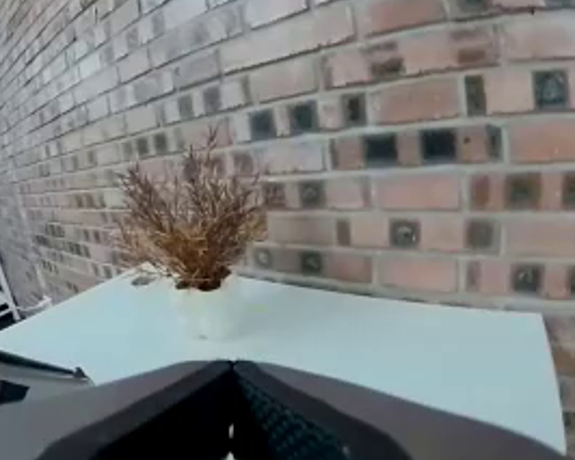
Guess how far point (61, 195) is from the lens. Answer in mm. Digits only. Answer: 952
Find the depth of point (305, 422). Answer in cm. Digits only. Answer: 7.7
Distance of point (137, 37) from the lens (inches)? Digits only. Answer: 22.8
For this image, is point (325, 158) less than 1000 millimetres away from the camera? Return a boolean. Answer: true
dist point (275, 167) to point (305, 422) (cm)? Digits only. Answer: 48.0
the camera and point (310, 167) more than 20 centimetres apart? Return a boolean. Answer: true
